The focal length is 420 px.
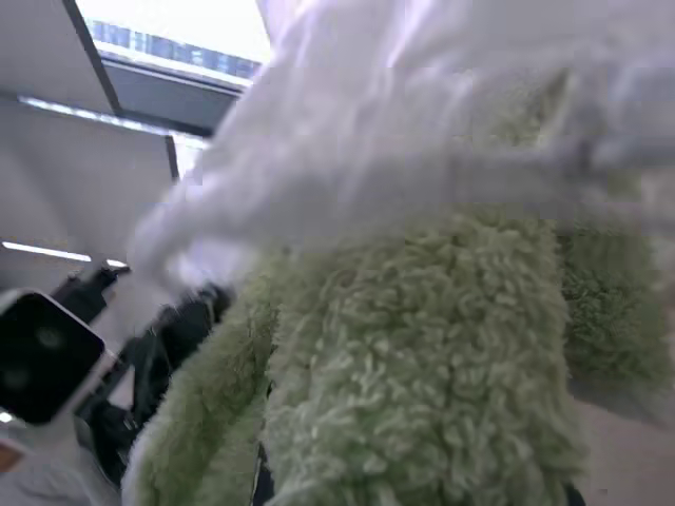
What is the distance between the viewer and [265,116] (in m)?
0.095

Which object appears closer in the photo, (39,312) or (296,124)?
(296,124)

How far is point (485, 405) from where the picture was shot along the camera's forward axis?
0.145 ft

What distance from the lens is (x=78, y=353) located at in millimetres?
162

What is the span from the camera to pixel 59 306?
0.164m

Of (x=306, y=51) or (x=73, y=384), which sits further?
(x=73, y=384)

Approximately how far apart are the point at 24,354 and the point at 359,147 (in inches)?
6.34

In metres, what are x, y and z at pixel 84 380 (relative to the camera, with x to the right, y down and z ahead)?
(-0.097, 0.050, 0.160)

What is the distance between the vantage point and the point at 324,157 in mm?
64

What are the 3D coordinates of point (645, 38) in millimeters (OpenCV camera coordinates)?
(37, -25, 48)

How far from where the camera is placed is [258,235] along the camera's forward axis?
2.65 inches

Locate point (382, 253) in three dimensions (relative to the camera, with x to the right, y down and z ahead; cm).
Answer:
(0.6, 0.0, 5.3)

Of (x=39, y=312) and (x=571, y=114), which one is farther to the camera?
(x=39, y=312)

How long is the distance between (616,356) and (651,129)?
0.208 ft

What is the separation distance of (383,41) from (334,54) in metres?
0.020

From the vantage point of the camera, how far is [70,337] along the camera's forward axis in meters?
0.163

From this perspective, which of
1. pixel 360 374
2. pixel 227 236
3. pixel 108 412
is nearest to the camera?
pixel 360 374

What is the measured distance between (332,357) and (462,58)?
4.7cm

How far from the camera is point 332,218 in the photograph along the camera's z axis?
6.1cm

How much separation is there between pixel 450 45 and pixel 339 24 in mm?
41

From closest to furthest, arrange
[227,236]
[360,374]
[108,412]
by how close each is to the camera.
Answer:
[360,374], [227,236], [108,412]

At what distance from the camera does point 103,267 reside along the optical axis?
7.67 inches

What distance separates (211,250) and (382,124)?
0.165ft
